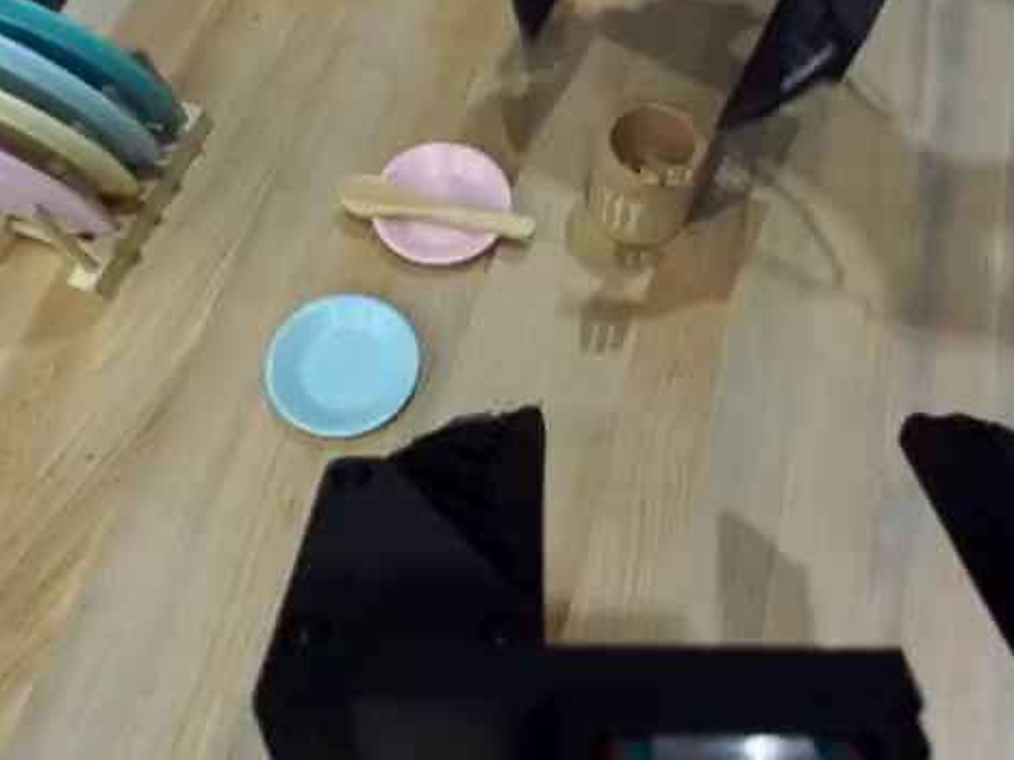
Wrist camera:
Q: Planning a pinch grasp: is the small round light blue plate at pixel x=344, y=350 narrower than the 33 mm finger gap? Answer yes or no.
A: no
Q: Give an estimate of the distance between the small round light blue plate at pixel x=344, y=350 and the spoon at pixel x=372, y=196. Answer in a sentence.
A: The small round light blue plate at pixel x=344, y=350 and the spoon at pixel x=372, y=196 sit about 89 mm from each other.
